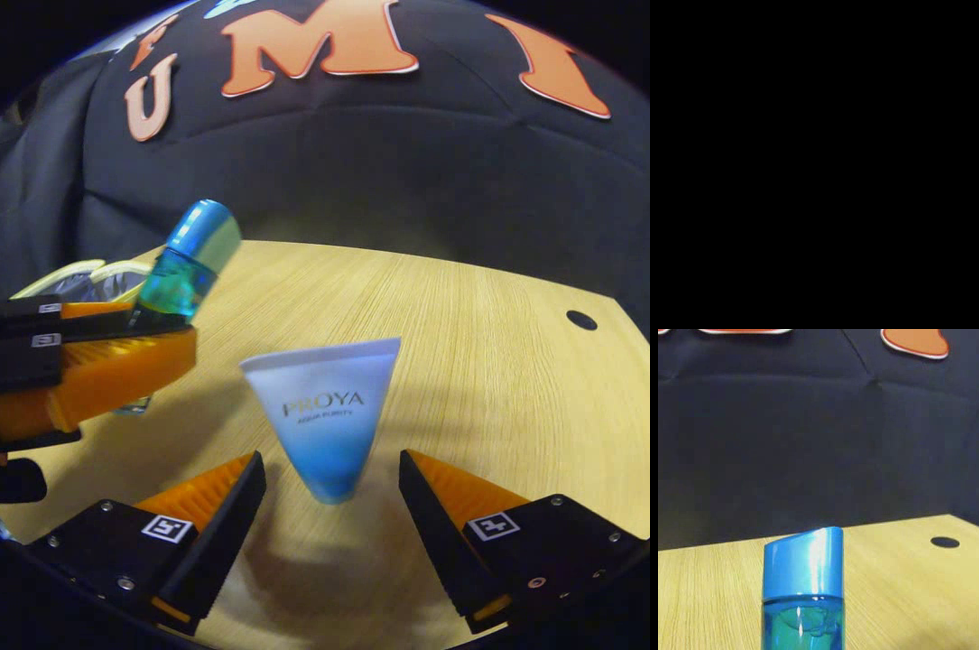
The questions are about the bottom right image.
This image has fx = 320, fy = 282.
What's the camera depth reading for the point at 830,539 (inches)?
5.0

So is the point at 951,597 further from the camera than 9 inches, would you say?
yes

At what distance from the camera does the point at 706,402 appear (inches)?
17.7

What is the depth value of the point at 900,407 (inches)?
22.6

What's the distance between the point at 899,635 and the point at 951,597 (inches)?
4.5

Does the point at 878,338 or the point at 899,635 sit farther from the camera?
point at 878,338

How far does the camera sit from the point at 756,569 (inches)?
17.8

